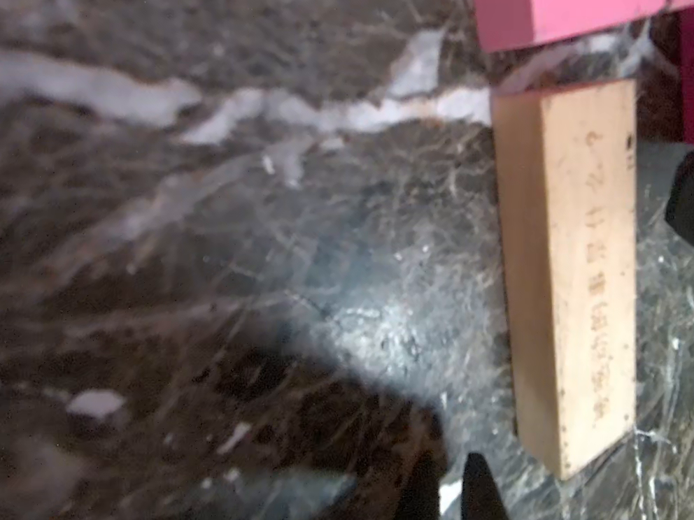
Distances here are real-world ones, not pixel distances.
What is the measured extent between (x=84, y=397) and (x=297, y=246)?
33 mm

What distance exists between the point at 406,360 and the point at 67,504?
0.052 meters

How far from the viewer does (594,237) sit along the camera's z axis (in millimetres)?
83

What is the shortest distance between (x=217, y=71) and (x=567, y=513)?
131mm

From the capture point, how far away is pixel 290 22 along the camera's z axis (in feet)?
0.226

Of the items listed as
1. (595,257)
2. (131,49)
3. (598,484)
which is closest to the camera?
(131,49)

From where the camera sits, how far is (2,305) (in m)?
0.067

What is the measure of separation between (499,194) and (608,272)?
27 millimetres

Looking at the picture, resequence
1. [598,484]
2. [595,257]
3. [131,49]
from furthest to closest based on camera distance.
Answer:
[598,484], [595,257], [131,49]

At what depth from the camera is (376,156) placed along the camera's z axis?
0.079 meters

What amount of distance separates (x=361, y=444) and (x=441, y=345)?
0.022 m

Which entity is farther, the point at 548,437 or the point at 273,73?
the point at 548,437

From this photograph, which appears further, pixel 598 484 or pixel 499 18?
pixel 598 484

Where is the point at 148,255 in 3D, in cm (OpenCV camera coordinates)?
(-2.6, -0.1, 7.1)

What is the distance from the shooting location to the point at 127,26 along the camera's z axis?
0.063 metres

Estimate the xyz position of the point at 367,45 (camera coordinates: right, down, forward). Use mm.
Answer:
(4, -32, 73)

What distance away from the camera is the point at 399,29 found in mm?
74

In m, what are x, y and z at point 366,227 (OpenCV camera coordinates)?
(0.004, -0.005, 0.081)

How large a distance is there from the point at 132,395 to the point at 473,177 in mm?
63

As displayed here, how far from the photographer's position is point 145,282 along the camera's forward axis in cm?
7.1

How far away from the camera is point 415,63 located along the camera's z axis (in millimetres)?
77

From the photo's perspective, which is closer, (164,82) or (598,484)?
(164,82)

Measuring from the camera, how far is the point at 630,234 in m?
0.087
